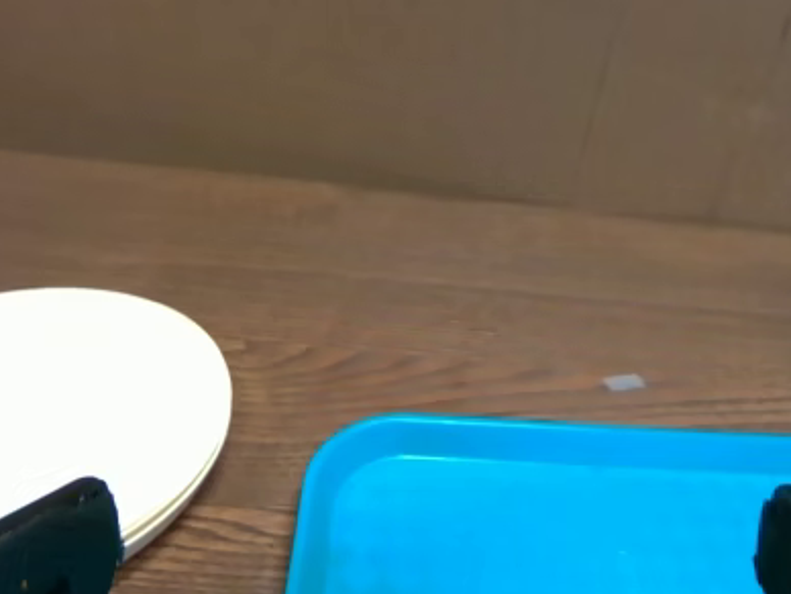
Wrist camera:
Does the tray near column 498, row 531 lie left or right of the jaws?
right

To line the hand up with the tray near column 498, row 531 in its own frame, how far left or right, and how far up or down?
right by 0.027 m and down by 0.161 m

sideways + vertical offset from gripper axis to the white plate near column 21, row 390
left by 0.210 m and down by 0.123 m

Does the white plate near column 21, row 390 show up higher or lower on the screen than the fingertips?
higher

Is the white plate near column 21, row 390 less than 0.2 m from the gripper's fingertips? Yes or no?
no

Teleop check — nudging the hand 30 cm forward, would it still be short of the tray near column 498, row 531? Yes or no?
no

